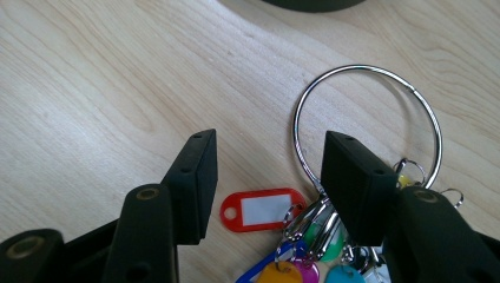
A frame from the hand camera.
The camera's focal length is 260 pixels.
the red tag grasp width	21 millimetres
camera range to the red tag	142 millimetres
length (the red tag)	48 millimetres
